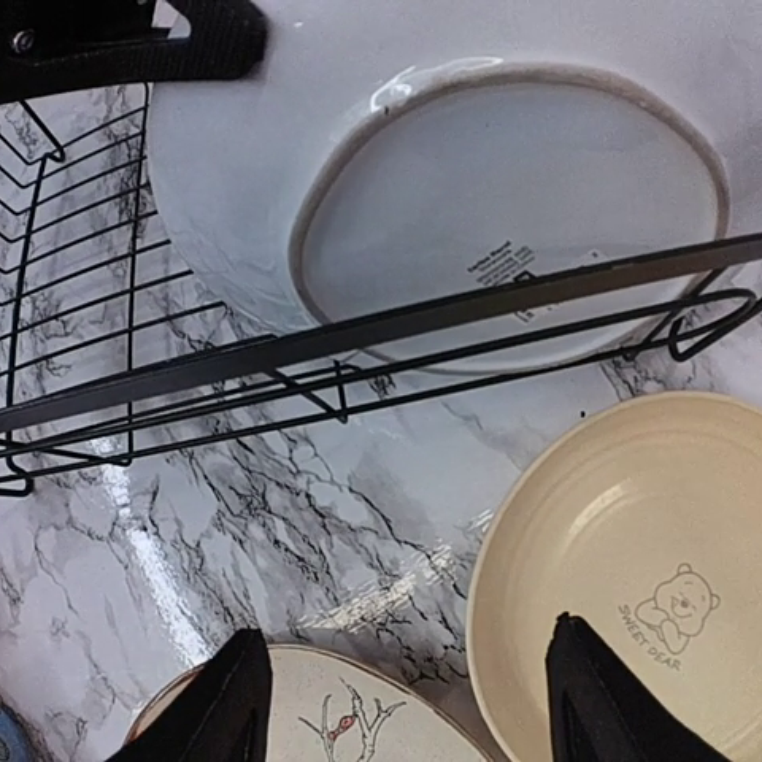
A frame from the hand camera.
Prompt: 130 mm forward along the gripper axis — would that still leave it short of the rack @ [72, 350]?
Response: yes

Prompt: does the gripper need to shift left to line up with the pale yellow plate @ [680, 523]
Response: no

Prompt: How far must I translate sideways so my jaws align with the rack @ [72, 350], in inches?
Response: Best guess: 8.3 in left.

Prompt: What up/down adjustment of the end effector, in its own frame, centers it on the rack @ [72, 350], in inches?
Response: It's 1.4 in down in the gripper's frame.

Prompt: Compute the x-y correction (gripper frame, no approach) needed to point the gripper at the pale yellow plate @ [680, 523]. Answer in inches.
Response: You'd move 5.2 in right and 3.0 in down.

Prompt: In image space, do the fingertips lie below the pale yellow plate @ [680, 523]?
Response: Yes.

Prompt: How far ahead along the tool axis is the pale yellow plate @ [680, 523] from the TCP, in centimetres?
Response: It's 11.4 cm.

